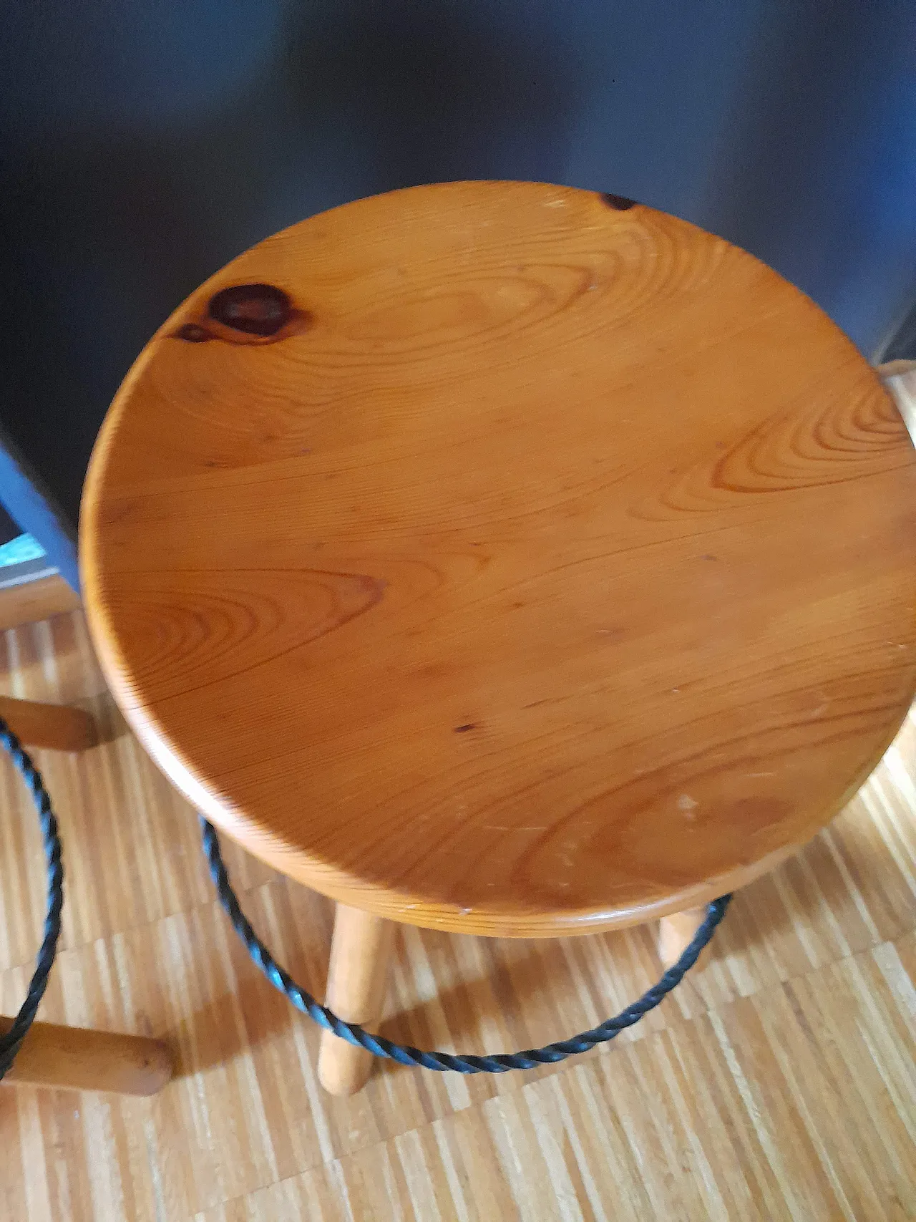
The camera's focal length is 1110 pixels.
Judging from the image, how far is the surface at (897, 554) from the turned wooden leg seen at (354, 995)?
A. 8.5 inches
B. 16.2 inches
B. 16.2 inches
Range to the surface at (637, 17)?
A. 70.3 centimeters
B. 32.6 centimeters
A. 70.3 centimeters
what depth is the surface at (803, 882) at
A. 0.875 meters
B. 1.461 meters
A. 0.875 meters
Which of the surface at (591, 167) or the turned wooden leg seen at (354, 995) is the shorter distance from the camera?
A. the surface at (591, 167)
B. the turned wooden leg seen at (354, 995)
B. the turned wooden leg seen at (354, 995)
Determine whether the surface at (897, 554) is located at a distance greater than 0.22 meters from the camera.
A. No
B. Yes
B. Yes
